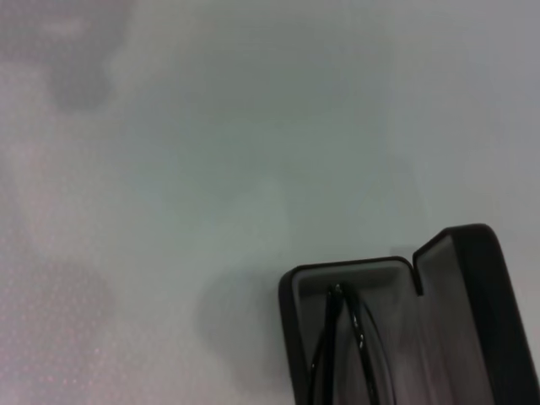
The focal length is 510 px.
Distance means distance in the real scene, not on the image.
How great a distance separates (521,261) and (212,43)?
0.711 ft

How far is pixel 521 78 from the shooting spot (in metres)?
0.355

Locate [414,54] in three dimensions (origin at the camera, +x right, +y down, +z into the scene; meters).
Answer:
(0.086, -0.093, 0.319)

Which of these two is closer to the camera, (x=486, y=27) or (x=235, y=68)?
(x=235, y=68)

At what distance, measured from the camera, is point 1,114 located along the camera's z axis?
0.207 metres

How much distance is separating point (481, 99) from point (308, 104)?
13.0cm

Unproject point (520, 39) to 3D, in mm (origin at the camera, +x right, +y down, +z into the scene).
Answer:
(174, -117, 367)

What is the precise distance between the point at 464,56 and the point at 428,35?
30 mm

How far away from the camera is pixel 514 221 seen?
0.312m

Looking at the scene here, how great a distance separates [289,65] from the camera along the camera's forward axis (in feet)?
0.909

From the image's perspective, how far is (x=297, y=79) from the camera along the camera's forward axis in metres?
0.276

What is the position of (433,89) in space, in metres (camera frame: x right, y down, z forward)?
(0.097, -0.070, 0.316)

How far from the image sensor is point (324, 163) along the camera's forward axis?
0.878 ft

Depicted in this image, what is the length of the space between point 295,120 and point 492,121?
14.3 cm

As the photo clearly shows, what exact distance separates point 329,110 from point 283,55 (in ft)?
0.128

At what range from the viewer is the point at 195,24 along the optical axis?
0.260 metres

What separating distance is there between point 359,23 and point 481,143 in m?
0.106

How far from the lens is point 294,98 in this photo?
272 mm

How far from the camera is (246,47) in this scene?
0.269m
